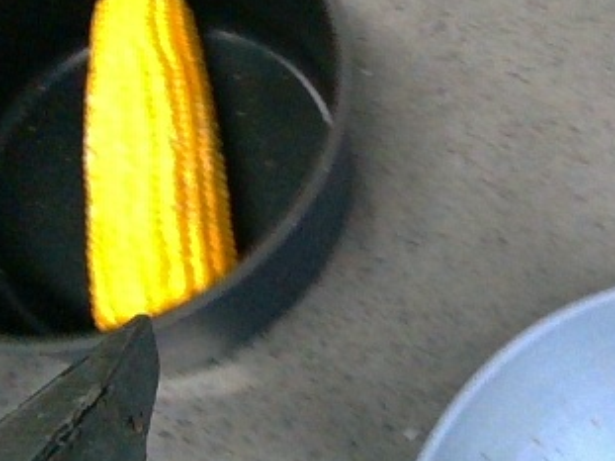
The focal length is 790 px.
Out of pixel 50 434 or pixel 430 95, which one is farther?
pixel 430 95

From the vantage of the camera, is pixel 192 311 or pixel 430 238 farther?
pixel 430 238

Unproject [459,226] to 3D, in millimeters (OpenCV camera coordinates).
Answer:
(62, -2, 316)

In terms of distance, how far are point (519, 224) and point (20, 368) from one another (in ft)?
0.662

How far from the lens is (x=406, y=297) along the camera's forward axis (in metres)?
0.309

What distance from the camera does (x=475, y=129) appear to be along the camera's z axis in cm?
33.1

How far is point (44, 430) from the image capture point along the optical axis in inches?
3.27

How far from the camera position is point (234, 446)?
0.300 metres

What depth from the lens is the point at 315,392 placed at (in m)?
0.302

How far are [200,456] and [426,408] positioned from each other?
84mm

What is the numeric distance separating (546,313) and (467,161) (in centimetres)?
7.1

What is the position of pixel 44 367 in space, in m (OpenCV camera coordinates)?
(-0.099, 0.051, 0.319)

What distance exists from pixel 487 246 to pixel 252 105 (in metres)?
0.118

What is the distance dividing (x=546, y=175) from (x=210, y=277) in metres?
0.143

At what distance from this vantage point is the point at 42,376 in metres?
0.319

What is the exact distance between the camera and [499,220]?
0.315m

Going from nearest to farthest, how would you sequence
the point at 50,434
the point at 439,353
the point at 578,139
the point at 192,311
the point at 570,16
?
1. the point at 50,434
2. the point at 192,311
3. the point at 439,353
4. the point at 578,139
5. the point at 570,16

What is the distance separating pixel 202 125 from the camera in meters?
0.309

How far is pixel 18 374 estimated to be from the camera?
0.320 metres

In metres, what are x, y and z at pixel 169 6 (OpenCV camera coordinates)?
(-0.057, -0.093, 0.326)

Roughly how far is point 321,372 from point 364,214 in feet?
0.215

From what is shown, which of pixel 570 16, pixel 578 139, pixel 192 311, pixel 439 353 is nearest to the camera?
pixel 192 311
